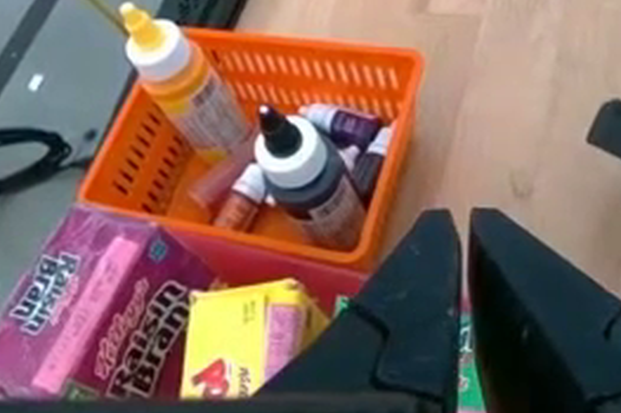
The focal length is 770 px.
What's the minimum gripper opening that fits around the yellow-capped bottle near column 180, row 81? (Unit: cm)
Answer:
Close to 3.3 centimetres.
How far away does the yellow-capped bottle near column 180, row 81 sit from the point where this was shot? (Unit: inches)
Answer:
The yellow-capped bottle near column 180, row 81 sits about 14.4 inches away.
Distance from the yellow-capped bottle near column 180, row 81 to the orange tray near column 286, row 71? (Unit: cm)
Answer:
Roughly 6.2 centimetres.
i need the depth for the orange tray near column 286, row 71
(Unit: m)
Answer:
The camera is 0.408 metres from the orange tray near column 286, row 71.
